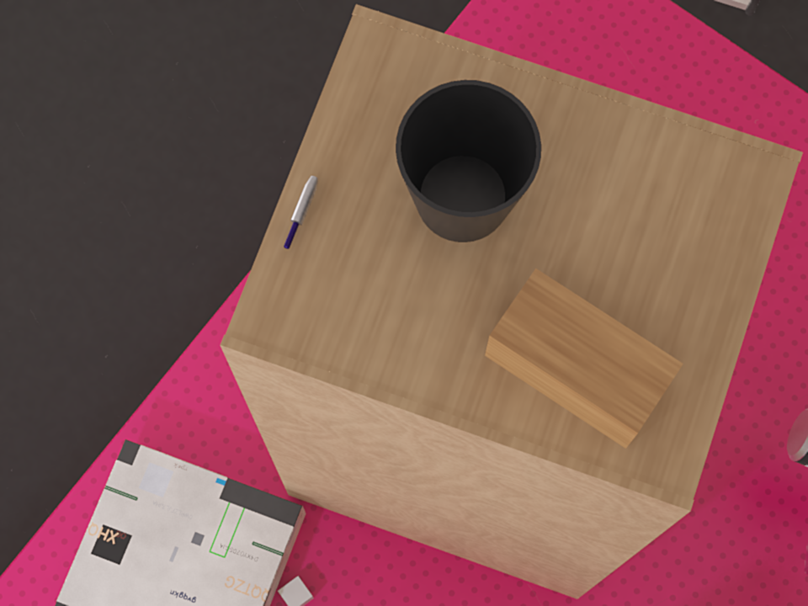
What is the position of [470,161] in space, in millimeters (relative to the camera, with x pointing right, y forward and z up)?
(43, 1037, 90)

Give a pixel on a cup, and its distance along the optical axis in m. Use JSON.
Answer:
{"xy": [467, 156], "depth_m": 1.037}

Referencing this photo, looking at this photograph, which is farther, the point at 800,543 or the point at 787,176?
the point at 800,543

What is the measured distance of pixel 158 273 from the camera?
2386 mm

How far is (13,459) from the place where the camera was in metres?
2.31

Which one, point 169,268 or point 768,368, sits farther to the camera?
point 169,268

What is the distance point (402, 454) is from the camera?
115.5 cm

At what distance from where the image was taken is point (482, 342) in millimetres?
1010

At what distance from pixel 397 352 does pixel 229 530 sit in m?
0.61

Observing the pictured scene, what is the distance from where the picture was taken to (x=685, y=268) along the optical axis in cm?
102.3

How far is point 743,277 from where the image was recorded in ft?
3.35

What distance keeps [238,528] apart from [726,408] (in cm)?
50.8

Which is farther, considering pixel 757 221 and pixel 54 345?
pixel 54 345

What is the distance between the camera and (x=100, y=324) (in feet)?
7.76

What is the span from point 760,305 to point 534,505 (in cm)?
60.5

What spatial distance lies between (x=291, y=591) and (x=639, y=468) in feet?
2.20

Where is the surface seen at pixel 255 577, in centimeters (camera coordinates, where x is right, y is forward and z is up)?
(-14.2, 155.2, -26.2)

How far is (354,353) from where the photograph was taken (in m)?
1.01
